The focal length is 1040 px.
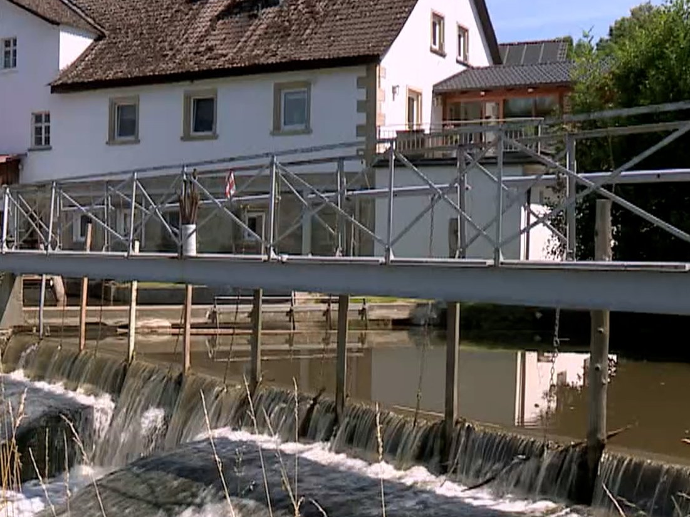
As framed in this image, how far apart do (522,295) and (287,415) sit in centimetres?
473

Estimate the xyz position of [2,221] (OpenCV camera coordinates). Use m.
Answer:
(-5.64, -0.62, 16.68)

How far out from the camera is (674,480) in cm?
870

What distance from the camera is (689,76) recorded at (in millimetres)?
21367

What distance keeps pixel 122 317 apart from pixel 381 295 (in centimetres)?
1409

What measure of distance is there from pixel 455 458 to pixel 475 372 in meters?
7.54

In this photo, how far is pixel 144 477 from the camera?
35.8ft

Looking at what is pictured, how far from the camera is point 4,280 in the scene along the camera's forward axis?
18003 millimetres

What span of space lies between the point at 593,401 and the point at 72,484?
21.2ft

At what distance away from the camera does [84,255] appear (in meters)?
13.9

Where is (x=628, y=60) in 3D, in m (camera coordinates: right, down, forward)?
(6.12, -4.30, 22.98)

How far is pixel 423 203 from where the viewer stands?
83.0ft

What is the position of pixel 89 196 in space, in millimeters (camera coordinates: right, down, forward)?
(-7401, -1794, 29576)

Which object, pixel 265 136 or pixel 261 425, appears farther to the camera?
pixel 265 136

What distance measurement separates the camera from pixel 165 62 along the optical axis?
1135 inches

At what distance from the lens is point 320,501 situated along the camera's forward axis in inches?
384

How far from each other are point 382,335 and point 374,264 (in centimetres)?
1341

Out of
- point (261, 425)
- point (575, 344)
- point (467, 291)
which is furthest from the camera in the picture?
point (575, 344)

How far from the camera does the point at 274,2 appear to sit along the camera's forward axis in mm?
28975

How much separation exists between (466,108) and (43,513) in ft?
73.4

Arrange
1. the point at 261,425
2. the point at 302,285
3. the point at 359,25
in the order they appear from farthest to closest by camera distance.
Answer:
the point at 359,25 > the point at 261,425 > the point at 302,285

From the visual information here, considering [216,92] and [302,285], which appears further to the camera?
[216,92]

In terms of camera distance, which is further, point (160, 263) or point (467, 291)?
point (160, 263)
